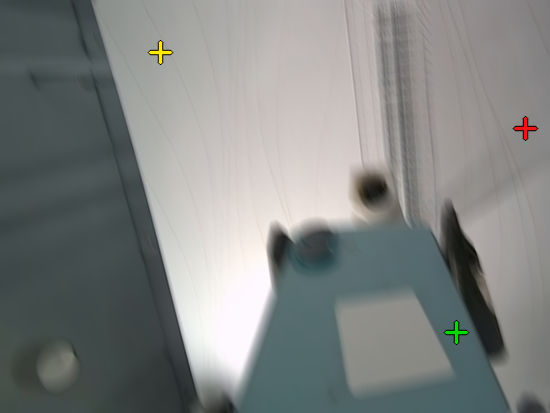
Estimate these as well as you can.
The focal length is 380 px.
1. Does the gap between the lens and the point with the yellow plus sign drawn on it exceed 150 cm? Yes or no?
No
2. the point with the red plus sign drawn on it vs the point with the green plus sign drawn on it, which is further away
The point with the red plus sign drawn on it
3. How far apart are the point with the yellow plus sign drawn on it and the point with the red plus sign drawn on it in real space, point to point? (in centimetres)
67.5 cm
